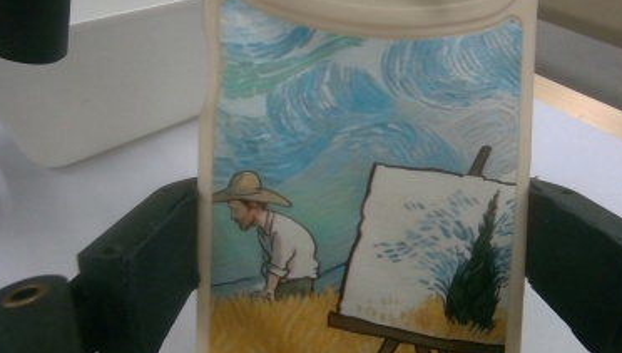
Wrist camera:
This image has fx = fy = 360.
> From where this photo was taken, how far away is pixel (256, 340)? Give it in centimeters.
Around 8.5 cm.
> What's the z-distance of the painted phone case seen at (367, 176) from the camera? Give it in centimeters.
About 8.5 cm from the camera.
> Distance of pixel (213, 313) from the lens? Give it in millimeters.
Roughly 86 mm from the viewpoint.
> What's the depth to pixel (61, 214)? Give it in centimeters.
The depth is 23.2 cm.
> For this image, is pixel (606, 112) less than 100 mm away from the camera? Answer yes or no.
No
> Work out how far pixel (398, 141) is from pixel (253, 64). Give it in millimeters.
39 mm
